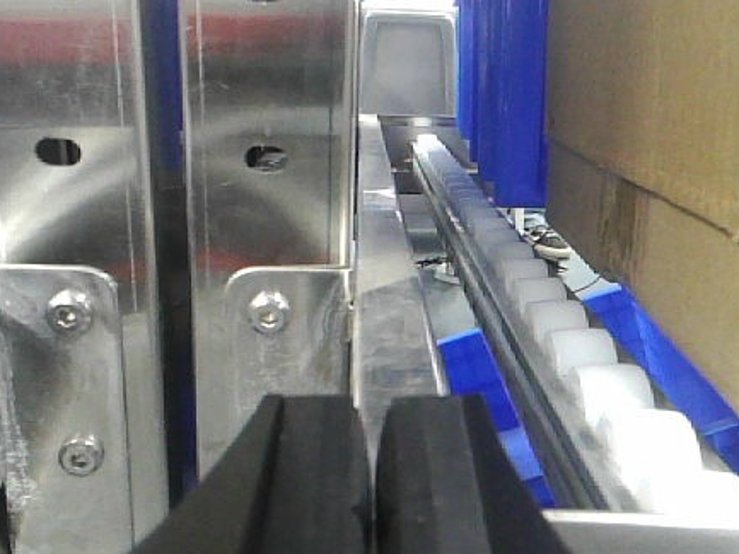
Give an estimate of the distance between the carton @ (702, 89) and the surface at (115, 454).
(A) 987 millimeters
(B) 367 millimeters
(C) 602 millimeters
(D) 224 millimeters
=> D
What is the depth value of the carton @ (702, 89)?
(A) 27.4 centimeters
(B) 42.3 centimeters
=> A
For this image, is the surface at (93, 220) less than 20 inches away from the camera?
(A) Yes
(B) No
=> A
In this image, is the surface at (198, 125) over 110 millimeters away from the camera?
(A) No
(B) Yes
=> B
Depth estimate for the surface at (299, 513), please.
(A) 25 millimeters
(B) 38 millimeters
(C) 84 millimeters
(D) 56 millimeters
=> C
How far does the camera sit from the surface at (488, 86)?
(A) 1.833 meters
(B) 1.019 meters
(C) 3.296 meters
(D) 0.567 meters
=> D
